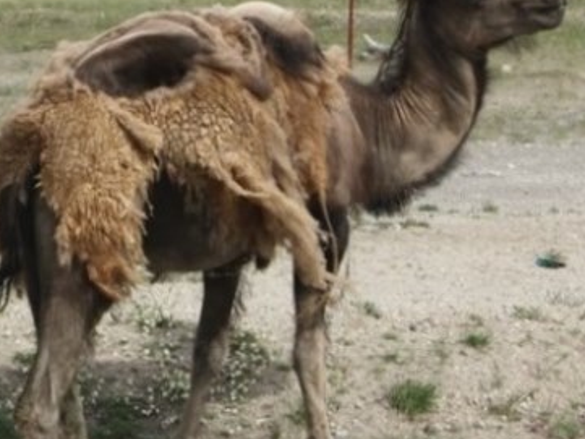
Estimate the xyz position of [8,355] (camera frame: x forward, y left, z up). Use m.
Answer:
(11.23, 1.25, -0.60)

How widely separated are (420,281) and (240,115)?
3687 millimetres

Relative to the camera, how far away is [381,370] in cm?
1129

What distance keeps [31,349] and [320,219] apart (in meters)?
1.65

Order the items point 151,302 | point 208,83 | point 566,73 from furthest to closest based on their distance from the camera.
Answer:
point 566,73 > point 151,302 > point 208,83

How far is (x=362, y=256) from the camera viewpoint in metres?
14.0

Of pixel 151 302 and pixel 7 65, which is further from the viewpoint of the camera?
pixel 7 65

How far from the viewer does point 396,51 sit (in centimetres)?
1095

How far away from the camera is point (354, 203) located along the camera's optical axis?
10.7m

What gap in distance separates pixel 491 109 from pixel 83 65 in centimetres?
1066

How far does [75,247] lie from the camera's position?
932 cm

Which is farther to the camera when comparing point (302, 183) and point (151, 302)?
point (151, 302)

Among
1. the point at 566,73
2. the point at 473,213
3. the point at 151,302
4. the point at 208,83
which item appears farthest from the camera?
the point at 566,73

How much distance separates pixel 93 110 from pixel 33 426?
3.96 feet

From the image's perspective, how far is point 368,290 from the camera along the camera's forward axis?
13.0 m

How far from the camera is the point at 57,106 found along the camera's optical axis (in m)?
9.61

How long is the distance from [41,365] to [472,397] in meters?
2.45

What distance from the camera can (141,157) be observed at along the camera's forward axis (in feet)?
31.4

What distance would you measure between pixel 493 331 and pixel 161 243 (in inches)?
91.7

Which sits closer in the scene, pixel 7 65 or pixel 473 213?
pixel 473 213

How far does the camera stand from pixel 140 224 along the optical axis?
375 inches

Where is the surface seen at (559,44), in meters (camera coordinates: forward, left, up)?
(24.21, -2.52, 1.65)

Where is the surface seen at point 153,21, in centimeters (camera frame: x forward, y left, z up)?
(994, 54, 77)
